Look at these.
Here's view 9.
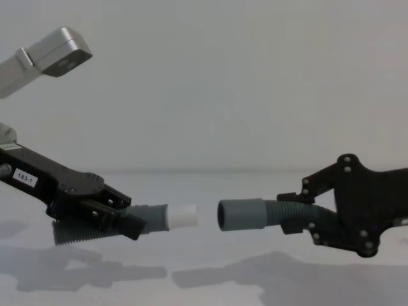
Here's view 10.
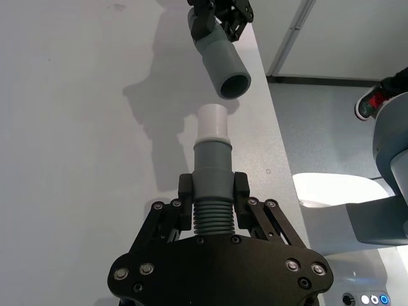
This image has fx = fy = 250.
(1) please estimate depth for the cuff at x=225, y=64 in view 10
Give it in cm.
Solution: 19.2
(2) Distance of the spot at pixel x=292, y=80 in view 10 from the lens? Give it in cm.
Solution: 133.8
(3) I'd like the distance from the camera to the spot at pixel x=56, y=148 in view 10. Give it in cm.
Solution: 21.6
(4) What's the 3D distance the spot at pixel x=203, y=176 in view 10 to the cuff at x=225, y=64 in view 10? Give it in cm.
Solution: 9.0
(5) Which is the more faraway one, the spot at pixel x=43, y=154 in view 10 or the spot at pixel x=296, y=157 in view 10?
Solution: spot at pixel x=296, y=157 in view 10
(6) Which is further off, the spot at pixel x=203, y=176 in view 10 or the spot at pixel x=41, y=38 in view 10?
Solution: spot at pixel x=41, y=38 in view 10
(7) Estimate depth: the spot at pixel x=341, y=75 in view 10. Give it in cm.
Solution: 128.0
